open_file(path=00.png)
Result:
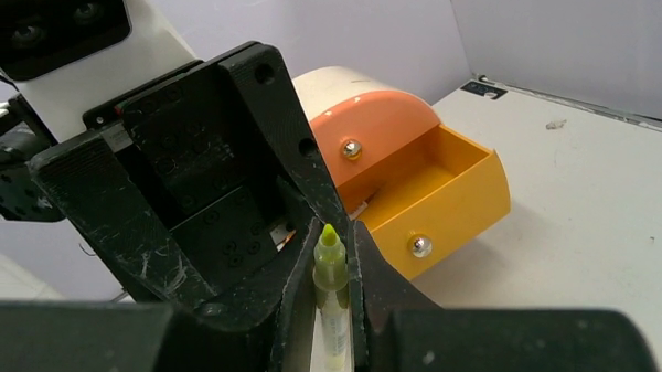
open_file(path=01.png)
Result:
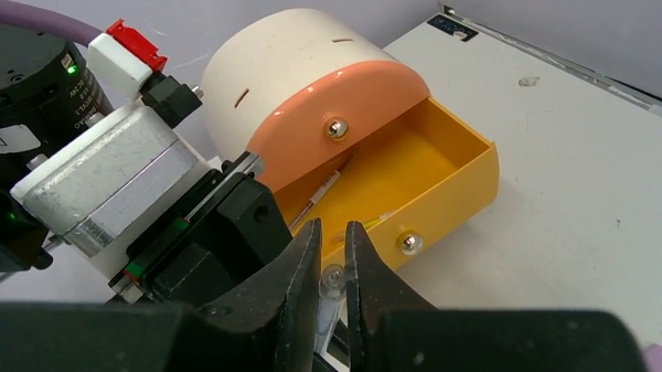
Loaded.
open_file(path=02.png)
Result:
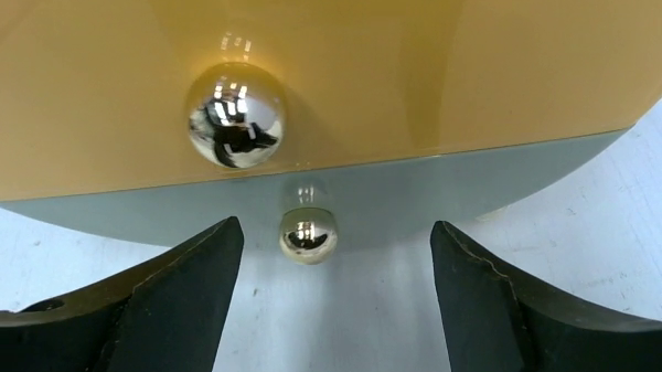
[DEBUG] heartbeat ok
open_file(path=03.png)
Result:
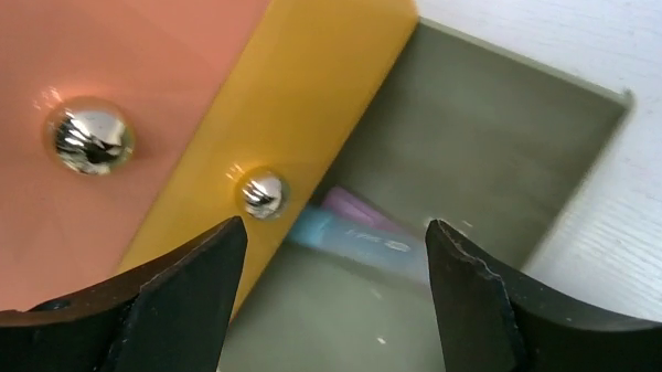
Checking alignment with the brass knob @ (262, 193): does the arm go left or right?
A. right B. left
B.
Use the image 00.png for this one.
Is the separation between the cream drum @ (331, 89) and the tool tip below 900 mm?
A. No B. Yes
B.
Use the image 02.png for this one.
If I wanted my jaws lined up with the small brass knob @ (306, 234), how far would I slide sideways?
Left: 10 mm
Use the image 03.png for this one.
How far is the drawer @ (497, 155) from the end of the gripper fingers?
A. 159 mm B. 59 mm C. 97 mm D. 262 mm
C.
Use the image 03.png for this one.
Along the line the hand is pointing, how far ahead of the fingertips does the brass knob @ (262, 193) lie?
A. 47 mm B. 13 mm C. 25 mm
C.
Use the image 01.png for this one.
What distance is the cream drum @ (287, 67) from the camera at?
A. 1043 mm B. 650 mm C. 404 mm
C.
